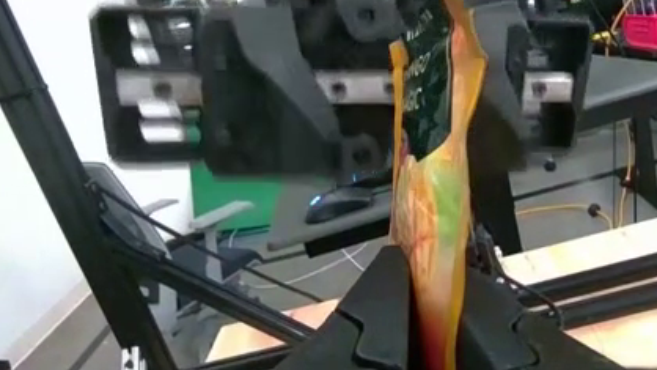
Operator: what depth is the yellow sachet at (429, 164) at
Answer in meters. Round it. Use a full sentence.
Robot: The range from the camera to the yellow sachet at (429, 164) is 0.08 metres.
Operator: Determine the additional camera distance of the spot at (638, 277) over the spot at (406, 177). Answer in meters. Round it. Use a full sentence.
Robot: Seen from the camera, the spot at (638, 277) lies further off than the spot at (406, 177) by about 0.48 metres.
Operator: What distance separates the spot at (367, 339) from the yellow sachet at (429, 164) in meters? Round it. Use a full sentence.
Robot: The distance from the spot at (367, 339) to the yellow sachet at (429, 164) is 0.03 metres.
Operator: Under 0.03 metres from the camera, the spot at (594, 356)?
Robot: No.
Operator: What is the distance between the camera and the spot at (398, 214) in meters? Round it. Use a full sentence.
Robot: In camera coordinates, the spot at (398, 214) has a depth of 0.10 metres.
Operator: Checking: how far is the spot at (367, 339) from my camera right now in meters? Round it. Use a full sentence.
Robot: The distance from the camera to the spot at (367, 339) is 0.07 metres.
Operator: The spot at (10, 296) to the spot at (594, 356), how far in meters? Round it. Use a full sentence.
Robot: The 3D distance between the spot at (10, 296) and the spot at (594, 356) comes to 3.39 metres.
Operator: What's the depth of the spot at (10, 296) in this frame in meters? Round it. Use a full sentence.
Robot: The spot at (10, 296) sits 2.90 metres from the camera.
